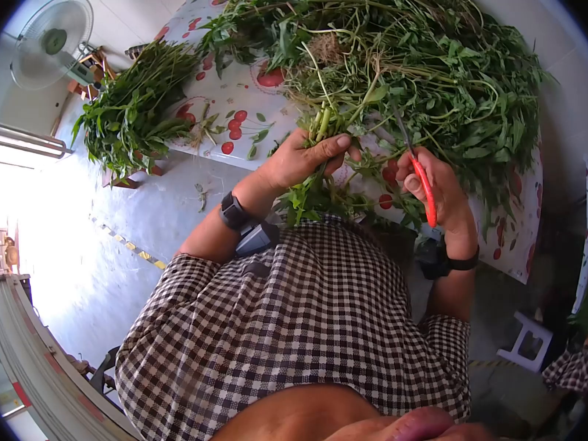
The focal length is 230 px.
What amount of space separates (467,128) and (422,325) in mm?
375

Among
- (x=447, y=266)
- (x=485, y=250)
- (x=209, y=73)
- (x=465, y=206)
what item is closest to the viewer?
(x=465, y=206)

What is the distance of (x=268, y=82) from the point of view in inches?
15.52

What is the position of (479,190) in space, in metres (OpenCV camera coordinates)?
(0.390, -0.066, 0.353)

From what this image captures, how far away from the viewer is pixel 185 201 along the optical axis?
125.9 cm

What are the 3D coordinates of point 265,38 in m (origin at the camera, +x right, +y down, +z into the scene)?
(-0.063, -0.413, 0.387)

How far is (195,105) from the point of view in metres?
0.417

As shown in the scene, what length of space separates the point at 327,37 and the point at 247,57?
0.656 ft

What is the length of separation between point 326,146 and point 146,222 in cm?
151.5

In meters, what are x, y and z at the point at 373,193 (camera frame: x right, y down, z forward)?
(0.138, -0.047, 0.374)

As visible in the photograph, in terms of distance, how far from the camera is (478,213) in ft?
1.158

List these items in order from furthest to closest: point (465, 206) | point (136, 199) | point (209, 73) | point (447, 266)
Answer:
point (136, 199)
point (209, 73)
point (447, 266)
point (465, 206)

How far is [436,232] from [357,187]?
0.573 feet

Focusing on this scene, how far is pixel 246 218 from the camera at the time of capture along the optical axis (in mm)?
311

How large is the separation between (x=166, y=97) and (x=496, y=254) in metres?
0.838

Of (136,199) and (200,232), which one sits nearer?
(200,232)

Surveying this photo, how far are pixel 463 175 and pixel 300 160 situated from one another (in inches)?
12.78

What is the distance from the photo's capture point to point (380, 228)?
1.856ft

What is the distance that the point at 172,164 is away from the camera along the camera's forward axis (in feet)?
4.268

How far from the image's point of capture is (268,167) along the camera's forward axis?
283 mm

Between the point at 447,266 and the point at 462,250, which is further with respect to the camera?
the point at 447,266

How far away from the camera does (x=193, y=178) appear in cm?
125.4
